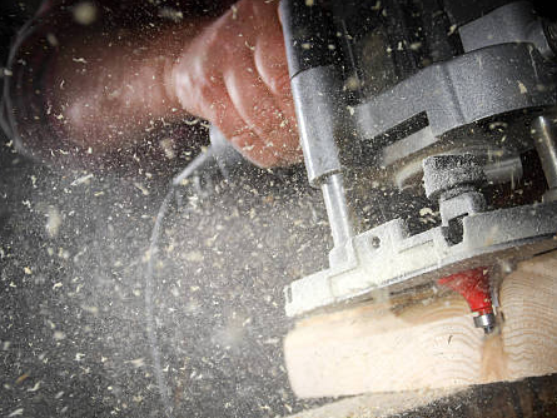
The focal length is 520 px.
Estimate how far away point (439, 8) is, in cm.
25.5
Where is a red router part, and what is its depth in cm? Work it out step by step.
Position in the image: (471, 288)
Endpoints: (451, 274), (492, 309)
Span in the image = sqrt((492 - 451)^2 + (309 - 274)^2) = 54 px
True span: about 2.6 cm
Depth = focal length * true span / span in the image = 520 * 2.6 / 54 = 25.0 cm
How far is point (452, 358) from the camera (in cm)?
28.9
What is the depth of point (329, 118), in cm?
25.0
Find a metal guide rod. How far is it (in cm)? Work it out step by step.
Position in the image: (337, 208)
Endpoints: (332, 174), (343, 243)
Span in the image = sqrt((343 - 332)^2 + (243 - 174)^2) = 70 px
True span: about 3.4 cm
Depth = focal length * true span / span in the image = 520 * 3.4 / 70 = 25.3 cm
